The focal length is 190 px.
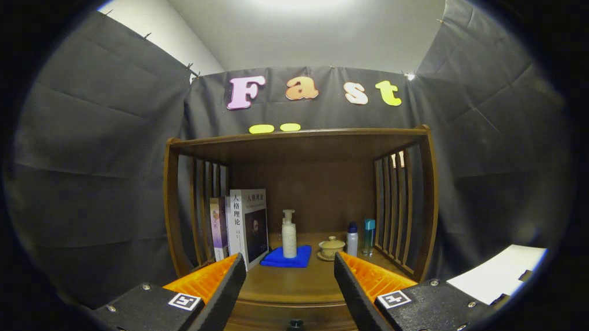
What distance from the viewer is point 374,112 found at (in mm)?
1223

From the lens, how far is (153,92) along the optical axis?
33.79 inches

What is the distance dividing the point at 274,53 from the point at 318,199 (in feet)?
8.467

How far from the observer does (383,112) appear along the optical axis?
4.008 feet

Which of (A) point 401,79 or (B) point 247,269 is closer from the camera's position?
(B) point 247,269

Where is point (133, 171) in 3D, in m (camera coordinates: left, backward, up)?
(0.791, -0.692, -0.018)

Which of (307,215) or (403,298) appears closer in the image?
(403,298)

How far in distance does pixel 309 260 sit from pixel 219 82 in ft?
4.803

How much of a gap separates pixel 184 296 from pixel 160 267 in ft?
3.393

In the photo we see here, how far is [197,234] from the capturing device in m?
0.409

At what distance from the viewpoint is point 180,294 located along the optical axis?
58 mm

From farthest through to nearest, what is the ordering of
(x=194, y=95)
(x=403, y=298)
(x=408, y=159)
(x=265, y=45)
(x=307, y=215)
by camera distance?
1. (x=265, y=45)
2. (x=194, y=95)
3. (x=307, y=215)
4. (x=408, y=159)
5. (x=403, y=298)

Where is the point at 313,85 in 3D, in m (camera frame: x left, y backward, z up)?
(-0.143, -1.295, 0.686)

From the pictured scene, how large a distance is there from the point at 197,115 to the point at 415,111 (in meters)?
1.579

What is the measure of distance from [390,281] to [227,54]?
3.125 metres

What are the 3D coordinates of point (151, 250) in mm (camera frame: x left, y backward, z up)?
(719, -662, -483)

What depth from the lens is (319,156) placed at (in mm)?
541

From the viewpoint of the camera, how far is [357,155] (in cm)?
52.9

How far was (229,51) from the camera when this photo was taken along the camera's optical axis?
86.52 inches

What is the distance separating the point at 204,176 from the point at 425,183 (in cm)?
53.5

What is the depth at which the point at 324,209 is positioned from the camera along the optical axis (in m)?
0.637

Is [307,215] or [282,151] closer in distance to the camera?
[282,151]

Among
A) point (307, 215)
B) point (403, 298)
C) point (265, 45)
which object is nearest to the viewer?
point (403, 298)
